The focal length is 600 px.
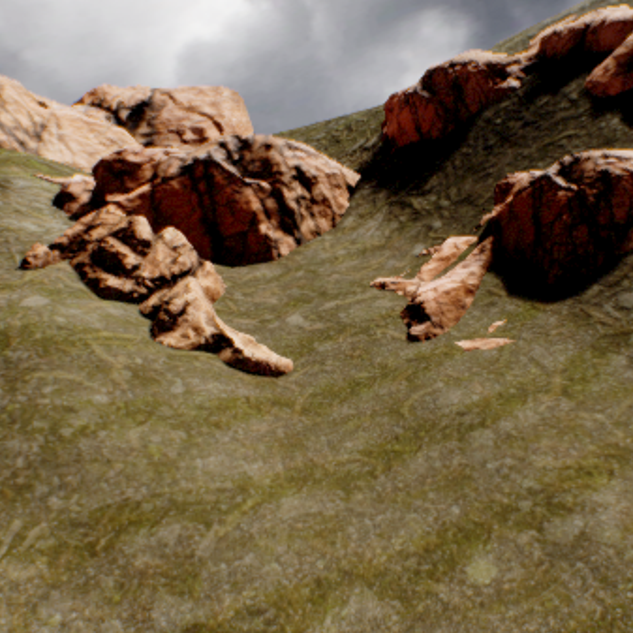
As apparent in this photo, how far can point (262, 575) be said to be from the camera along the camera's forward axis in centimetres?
1194

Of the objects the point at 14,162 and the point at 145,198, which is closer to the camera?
the point at 145,198

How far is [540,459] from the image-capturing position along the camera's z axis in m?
12.9

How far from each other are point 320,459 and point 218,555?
134 inches

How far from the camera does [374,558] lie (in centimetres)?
1187

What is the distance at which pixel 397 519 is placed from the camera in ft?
41.4

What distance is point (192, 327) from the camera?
1982 cm

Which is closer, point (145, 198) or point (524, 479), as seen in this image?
point (524, 479)

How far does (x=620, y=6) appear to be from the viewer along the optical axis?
26841 millimetres

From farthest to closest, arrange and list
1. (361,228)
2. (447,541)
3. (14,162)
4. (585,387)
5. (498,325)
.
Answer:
1. (14,162)
2. (361,228)
3. (498,325)
4. (585,387)
5. (447,541)

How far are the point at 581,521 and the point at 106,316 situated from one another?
15271 millimetres

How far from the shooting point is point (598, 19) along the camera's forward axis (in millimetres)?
26056

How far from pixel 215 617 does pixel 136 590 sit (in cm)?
180

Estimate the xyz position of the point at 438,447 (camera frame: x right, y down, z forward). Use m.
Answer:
(2.98, 3.15, 14.17)

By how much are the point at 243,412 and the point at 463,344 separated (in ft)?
22.1

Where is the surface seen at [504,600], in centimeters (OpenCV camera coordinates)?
(338, 505, 1040)

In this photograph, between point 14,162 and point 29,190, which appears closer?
point 29,190

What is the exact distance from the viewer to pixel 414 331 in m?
18.8

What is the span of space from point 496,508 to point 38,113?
54.3 metres

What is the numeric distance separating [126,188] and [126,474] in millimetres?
18503

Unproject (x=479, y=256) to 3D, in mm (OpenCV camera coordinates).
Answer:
(5909, -2152, 20964)

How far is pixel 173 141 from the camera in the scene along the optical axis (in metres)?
59.7

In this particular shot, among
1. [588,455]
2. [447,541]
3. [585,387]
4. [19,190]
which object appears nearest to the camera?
[447,541]
